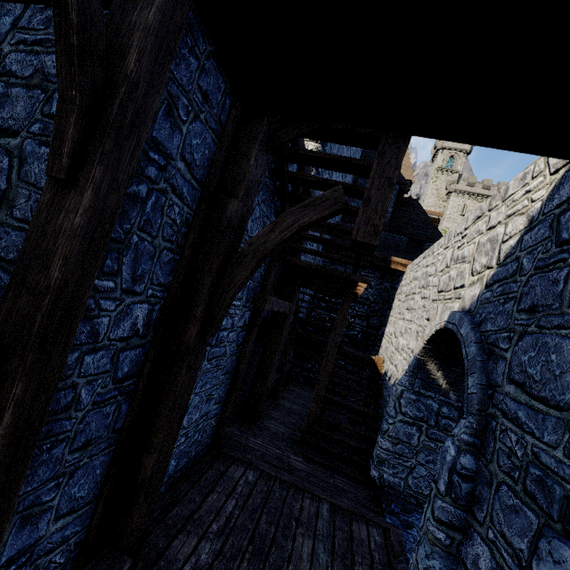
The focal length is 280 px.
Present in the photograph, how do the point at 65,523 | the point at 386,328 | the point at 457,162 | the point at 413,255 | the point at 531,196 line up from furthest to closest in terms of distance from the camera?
1. the point at 457,162
2. the point at 413,255
3. the point at 386,328
4. the point at 531,196
5. the point at 65,523

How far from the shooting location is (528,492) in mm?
2252

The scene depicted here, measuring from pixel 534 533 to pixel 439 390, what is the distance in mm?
4144

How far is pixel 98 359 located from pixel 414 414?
6072mm

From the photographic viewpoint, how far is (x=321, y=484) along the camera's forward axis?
18.5 feet

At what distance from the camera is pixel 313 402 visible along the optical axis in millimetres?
7148

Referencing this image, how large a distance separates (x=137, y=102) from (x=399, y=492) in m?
7.56

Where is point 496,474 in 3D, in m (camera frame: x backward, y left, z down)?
(-2.67, -1.98, 1.77)

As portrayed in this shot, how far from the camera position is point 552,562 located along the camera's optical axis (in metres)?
1.89

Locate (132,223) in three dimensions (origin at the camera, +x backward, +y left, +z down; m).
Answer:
(-2.06, 1.11, -0.44)

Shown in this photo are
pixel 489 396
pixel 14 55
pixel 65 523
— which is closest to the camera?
pixel 14 55

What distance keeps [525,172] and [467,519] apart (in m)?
4.27

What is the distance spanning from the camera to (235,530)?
3.84m

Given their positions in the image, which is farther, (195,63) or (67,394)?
(195,63)

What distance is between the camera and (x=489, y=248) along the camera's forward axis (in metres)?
4.27

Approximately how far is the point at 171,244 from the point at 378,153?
6.84 ft

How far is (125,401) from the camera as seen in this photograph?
256 cm

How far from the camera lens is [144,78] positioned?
1766 mm

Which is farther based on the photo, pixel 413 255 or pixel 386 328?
pixel 413 255

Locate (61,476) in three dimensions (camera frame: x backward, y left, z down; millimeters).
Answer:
(-2102, 1652, 1409)

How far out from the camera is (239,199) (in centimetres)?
287

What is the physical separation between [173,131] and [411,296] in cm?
812

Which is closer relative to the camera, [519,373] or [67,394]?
[67,394]
